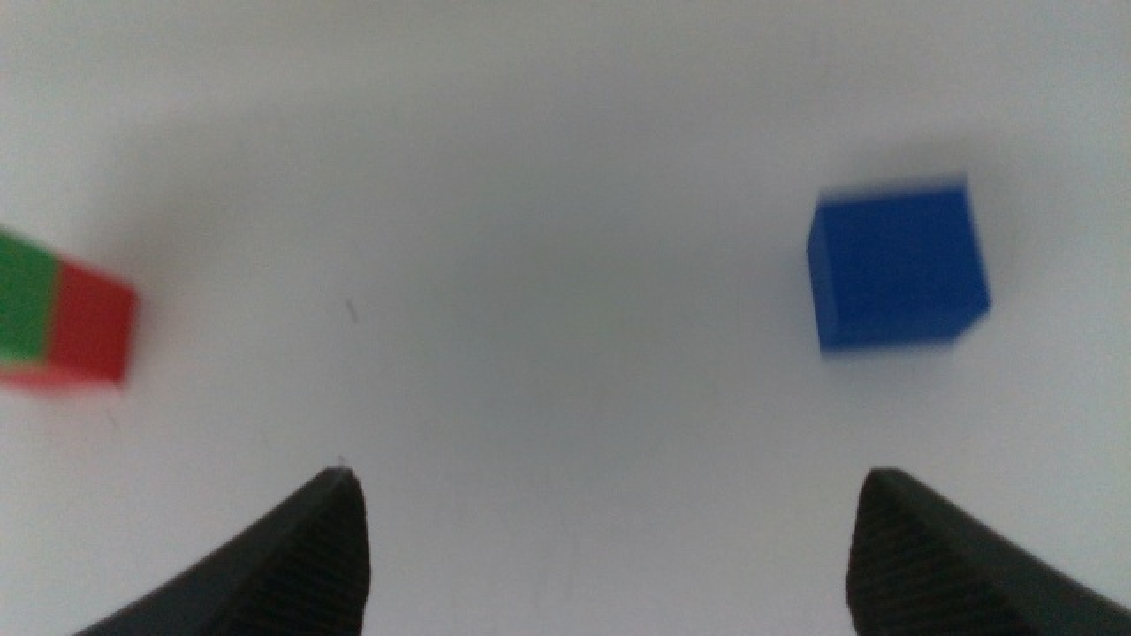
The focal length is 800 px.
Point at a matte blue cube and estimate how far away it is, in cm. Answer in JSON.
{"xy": [896, 267], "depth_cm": 28.2}
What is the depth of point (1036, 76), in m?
0.340
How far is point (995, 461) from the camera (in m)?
0.300
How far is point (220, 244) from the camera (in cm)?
39.0
